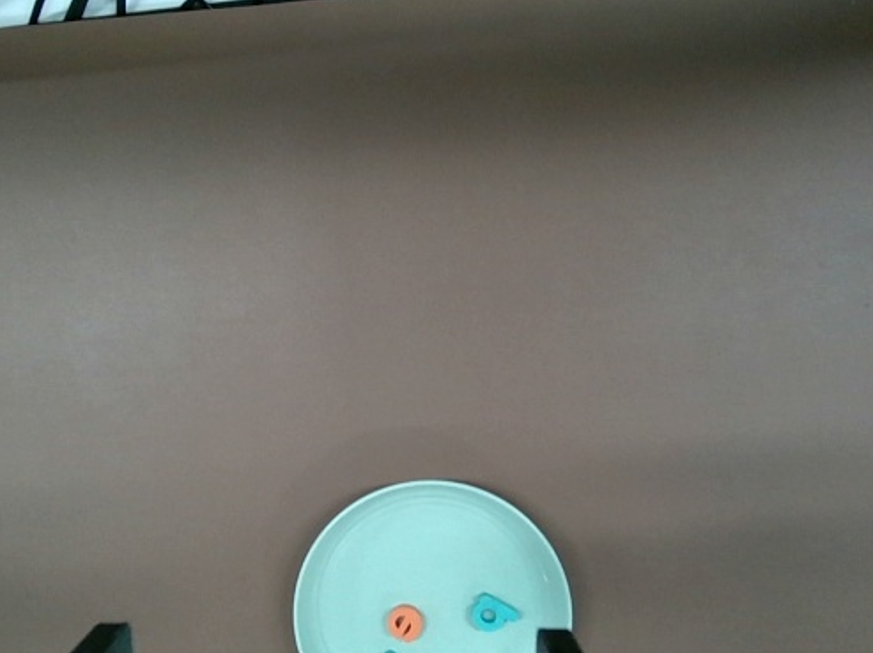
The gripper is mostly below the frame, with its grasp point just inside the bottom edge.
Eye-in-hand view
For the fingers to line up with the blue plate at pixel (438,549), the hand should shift 2.1 inches right.
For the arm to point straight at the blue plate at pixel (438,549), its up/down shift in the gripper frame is 3.7 inches down.
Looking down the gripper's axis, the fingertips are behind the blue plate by 13.0 inches.
